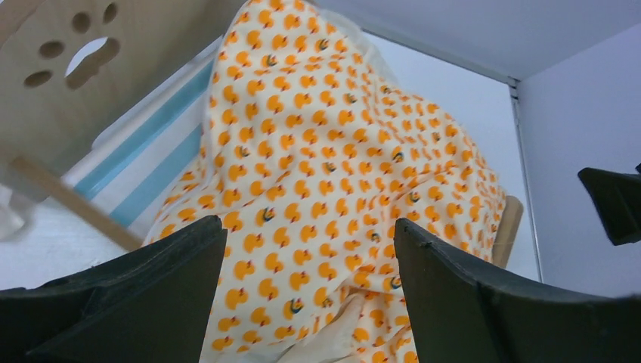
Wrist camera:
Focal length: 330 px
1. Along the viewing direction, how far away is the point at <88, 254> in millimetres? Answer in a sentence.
From the viewpoint of this photo, the point at <88, 254> is 359mm away.
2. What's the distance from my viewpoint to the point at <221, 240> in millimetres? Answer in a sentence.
The picture puts the point at <221, 240> at a depth of 141mm.
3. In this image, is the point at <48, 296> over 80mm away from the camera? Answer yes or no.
No
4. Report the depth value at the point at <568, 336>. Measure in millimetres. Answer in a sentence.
The point at <568, 336> appears at a camera distance of 48mm.
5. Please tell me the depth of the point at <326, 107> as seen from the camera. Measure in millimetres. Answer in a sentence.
The picture puts the point at <326, 107> at a depth of 305mm.
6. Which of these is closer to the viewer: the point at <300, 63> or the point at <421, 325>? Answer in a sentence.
Between the point at <300, 63> and the point at <421, 325>, the lens is nearest to the point at <421, 325>.
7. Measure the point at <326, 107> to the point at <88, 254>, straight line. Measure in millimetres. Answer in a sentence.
Measured point to point, the point at <326, 107> and the point at <88, 254> are 307mm apart.
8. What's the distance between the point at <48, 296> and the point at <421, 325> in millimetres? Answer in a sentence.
A string stretched from the point at <48, 296> to the point at <421, 325> would measure 100mm.
